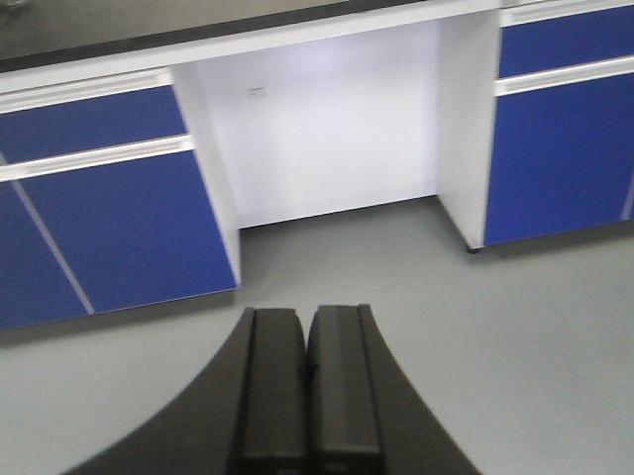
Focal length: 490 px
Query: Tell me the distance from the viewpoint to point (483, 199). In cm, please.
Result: It's roughly 122.7 centimeters from the lens.
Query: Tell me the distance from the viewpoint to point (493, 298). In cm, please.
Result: It's roughly 124.9 centimeters from the lens.
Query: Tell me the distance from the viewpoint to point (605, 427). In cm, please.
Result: It's roughly 95.0 centimeters from the lens.
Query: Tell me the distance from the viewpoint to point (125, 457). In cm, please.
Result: It's roughly 6.5 centimeters from the lens.
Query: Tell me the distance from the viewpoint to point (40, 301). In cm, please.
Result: It's roughly 124.0 centimeters from the lens.
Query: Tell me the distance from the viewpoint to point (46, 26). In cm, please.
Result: It's roughly 104.1 centimeters from the lens.
